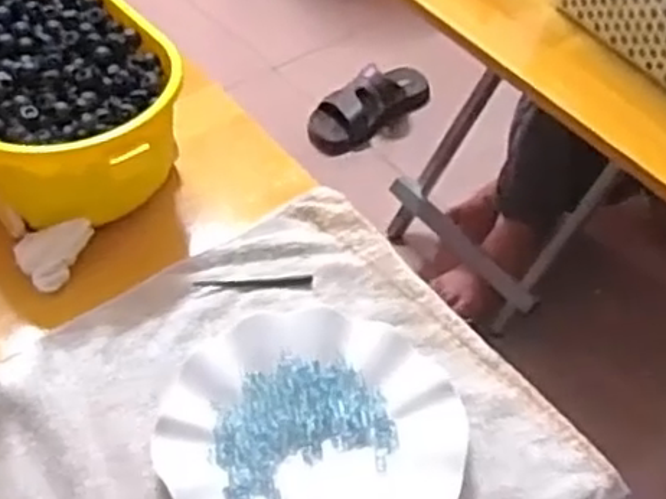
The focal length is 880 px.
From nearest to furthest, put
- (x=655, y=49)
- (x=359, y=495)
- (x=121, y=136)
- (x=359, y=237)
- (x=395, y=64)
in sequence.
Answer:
(x=359, y=495) < (x=121, y=136) < (x=359, y=237) < (x=655, y=49) < (x=395, y=64)

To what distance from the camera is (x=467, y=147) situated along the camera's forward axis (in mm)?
1317

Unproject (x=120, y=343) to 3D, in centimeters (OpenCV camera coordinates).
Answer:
(-14.4, 6.4, 59.0)

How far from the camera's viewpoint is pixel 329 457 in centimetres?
54.8

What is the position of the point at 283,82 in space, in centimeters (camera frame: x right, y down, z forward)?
(-8.8, -29.4, 156.0)

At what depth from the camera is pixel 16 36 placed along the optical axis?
2.158 ft

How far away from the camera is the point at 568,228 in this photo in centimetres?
125.3

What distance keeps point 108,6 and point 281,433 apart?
1.185 feet

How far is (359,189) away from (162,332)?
2.858 ft

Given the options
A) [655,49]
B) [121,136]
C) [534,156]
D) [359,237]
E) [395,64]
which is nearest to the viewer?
[121,136]

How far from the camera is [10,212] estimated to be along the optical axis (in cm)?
63.2

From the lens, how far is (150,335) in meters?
0.60

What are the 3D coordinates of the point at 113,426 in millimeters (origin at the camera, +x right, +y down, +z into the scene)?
(-139, 112, 548)

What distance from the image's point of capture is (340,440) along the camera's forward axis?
0.55m

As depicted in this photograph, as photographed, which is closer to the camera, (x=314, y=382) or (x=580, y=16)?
(x=314, y=382)

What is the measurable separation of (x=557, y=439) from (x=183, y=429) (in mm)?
240

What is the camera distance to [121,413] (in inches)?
21.85

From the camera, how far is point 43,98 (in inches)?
24.31

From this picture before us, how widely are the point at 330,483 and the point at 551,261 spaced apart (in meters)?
0.80

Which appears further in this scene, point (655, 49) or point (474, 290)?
point (474, 290)

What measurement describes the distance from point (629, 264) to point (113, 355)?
2.897 feet

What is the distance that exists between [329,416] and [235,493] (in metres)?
0.08
